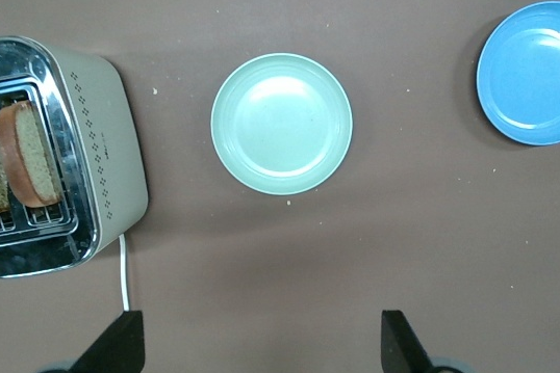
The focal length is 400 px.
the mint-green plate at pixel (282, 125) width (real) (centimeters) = 19.8
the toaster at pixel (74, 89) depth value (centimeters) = 42.8
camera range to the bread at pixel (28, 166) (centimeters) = 38.2
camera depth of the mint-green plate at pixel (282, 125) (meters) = 0.586
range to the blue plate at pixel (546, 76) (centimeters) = 57.9
